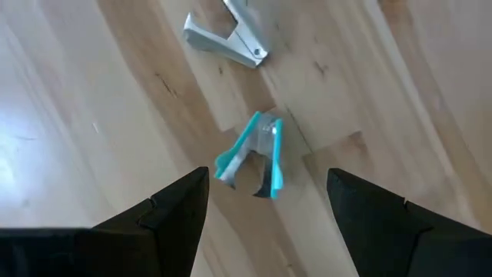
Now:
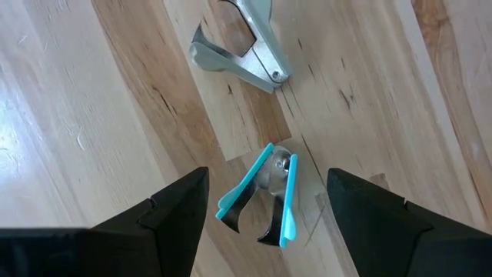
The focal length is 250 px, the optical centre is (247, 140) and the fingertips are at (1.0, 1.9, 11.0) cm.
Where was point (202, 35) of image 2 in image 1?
[192, 22]
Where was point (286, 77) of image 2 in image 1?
[266, 53]
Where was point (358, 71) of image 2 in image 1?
[329, 44]
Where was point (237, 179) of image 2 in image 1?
[231, 145]
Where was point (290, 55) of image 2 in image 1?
[269, 34]
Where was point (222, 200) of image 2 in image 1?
[219, 159]
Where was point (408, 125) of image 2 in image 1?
[377, 87]
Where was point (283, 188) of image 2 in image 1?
[271, 150]
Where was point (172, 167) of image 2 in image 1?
[176, 144]
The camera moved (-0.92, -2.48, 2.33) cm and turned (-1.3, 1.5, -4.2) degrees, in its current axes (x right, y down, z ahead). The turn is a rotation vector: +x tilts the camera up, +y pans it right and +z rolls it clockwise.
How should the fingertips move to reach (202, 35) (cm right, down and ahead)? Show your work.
In image 1: (192, 22)
Lens distortion: small
Without the rotation = (192, 22) rotated by (1.3, -1.5, 4.2) degrees = (194, 10)
Parallax in y = 10 - 35 = -25 px
Pixels from centre = 10 - 140 = -130 px
Depth = (focal length * move down - pixels from centre * move ahead) / parallax = (250 * (-2.48) - (-130) * 2.33) / (-25) = (-620 - (-302.9)) / (-25) = -317.1 / (-25) = 12.7 cm
Right of the camera = (x - centre x) * depth / focal length = (202 - 247) * 12.7 / 250 = -2.3 cm
Down from the camera = (y - centre y) * depth / focal length = (35 - 140) * 12.7 / 250 = -5.3 cm
Offset = (right, down, depth) - fingertips = (-2.3, -5.3, 12.7) - (1.0, 1.9, 11.0) = (-3.3, -7.2, 1.7) cm
Between the fingers? no
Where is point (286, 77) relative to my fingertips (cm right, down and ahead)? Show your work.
In image 1: (266, 53)
Lens distortion: small
Without the rotation = (266, 53) rotated by (1.3, -1.5, 4.2) degrees = (266, 48)
Parallax in y = 48 - 77 = -29 px
Pixels from centre = 48 - 140 = -92 px
Depth = (focal length * move down - pixels from centre * move ahead) / parallax = (250 * (-2.48) - (-92) * 2.33) / (-29) = (-620 - (-214.36)) / (-29) = -405.64 / (-29) = 14.0 cm
Right of the camera = (x - centre x) * depth / focal length = (286 - 247) * 14.0 / 250 = 2.2 cm
Down from the camera = (y - centre y) * depth / focal length = (77 - 140) * 14.0 / 250 = -3.5 cm
Offset = (right, down, depth) - fingertips = (2.2, -3.5, 14.0) - (1.0, 1.9, 11.0) = (1.2, -5.4, 3.0) cm
Between the fingers? no
